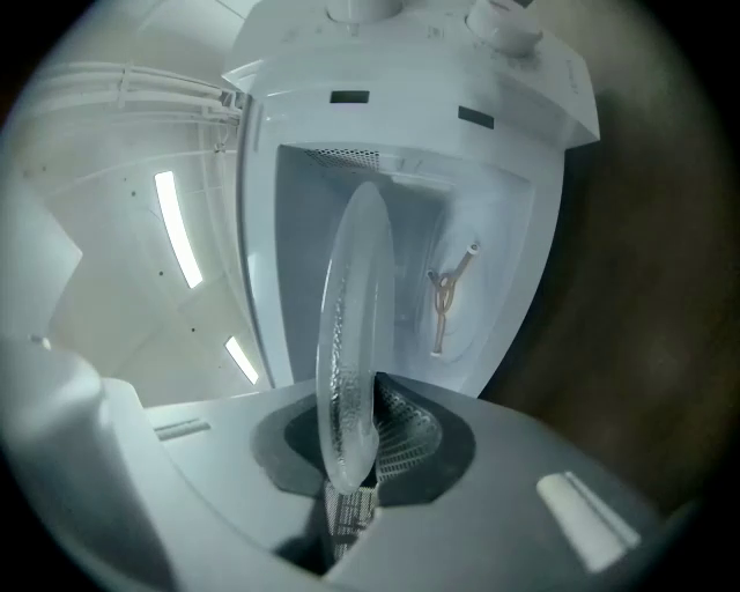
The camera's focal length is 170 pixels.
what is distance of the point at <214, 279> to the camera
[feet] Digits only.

7.9

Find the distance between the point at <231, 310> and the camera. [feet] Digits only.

9.6

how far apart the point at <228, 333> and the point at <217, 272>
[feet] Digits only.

4.1

